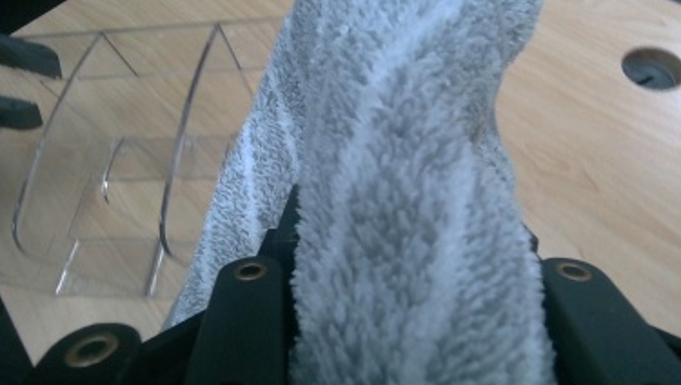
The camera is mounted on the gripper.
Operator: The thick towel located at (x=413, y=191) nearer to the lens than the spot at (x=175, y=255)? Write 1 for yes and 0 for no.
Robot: 1
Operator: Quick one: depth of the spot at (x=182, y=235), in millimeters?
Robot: The distance from the camera to the spot at (x=182, y=235) is 321 mm.
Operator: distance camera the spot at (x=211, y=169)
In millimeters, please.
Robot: The spot at (x=211, y=169) sits 344 mm from the camera.
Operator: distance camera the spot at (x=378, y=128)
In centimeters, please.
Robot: The spot at (x=378, y=128) lies at roughly 7.0 cm from the camera.
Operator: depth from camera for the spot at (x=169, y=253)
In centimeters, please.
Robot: The range from the camera to the spot at (x=169, y=253) is 31.5 cm.
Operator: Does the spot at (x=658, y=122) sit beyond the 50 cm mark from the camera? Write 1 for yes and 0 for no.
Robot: 0
